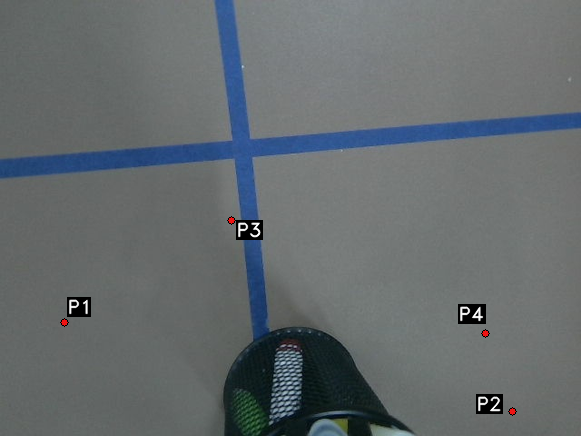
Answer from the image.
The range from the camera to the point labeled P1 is 230 millimetres.
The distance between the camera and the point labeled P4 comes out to 269 millimetres.
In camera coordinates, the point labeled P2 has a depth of 277 millimetres.
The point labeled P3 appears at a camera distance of 238 millimetres.
